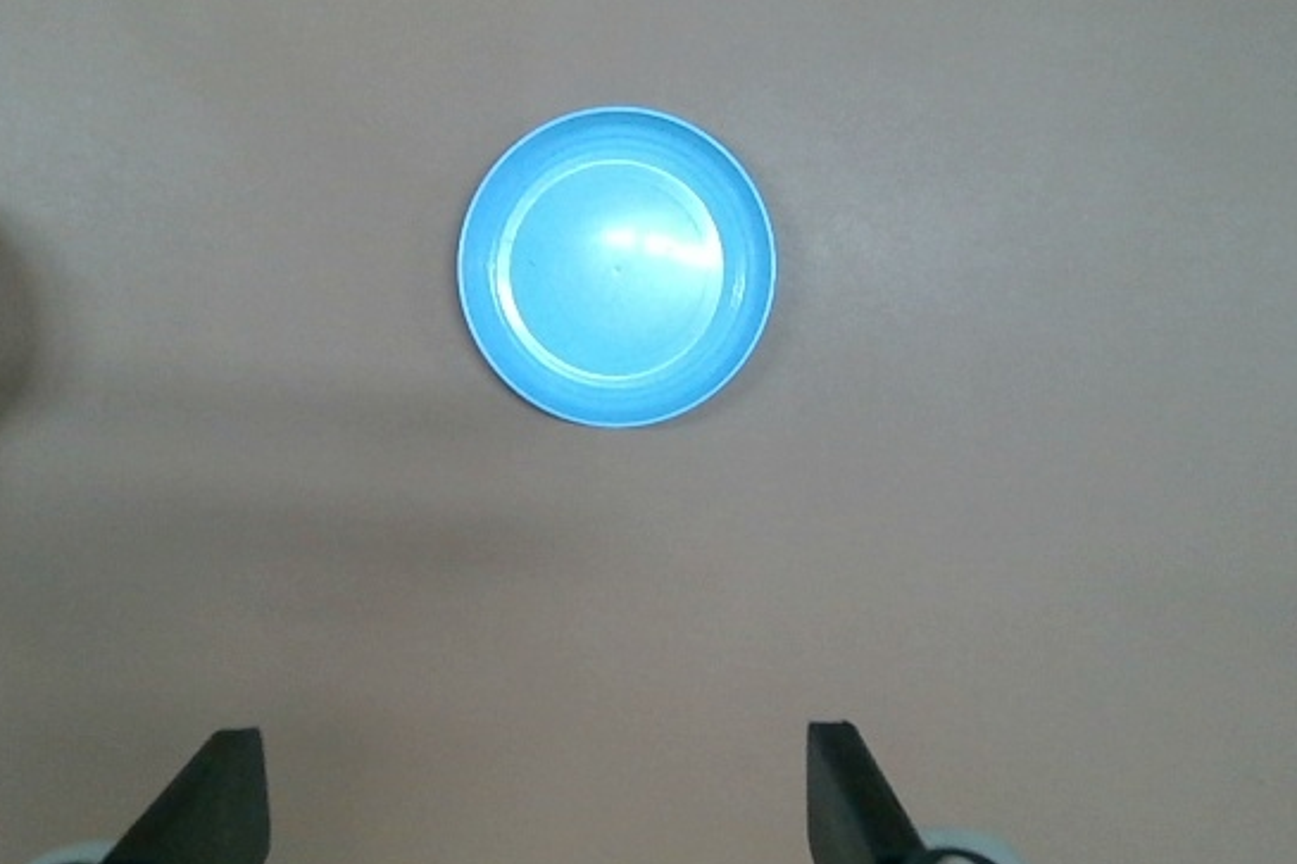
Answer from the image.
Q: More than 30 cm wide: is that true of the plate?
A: nope
